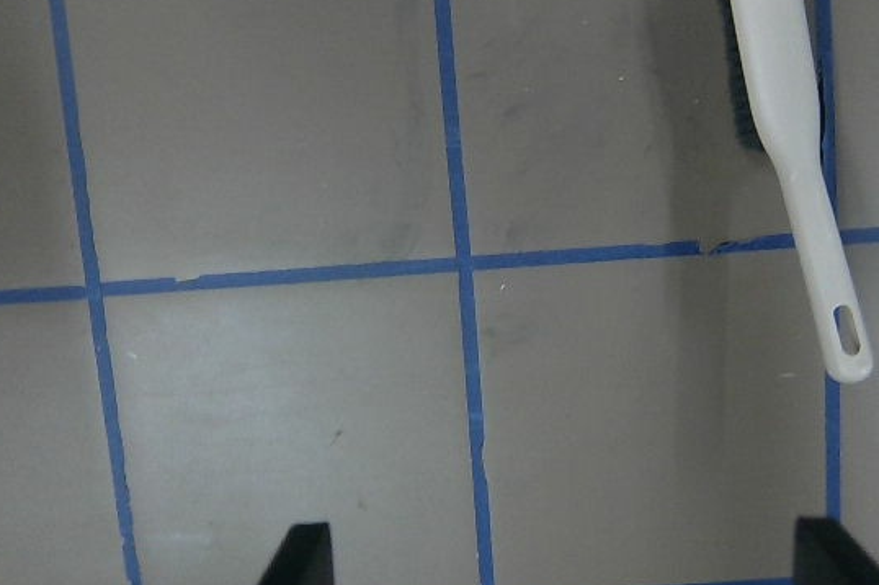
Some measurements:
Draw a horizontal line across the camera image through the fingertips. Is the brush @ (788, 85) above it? Yes
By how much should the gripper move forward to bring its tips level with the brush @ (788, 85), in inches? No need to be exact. Around 11 inches
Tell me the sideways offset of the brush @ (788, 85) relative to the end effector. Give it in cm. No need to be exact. 15 centimeters right
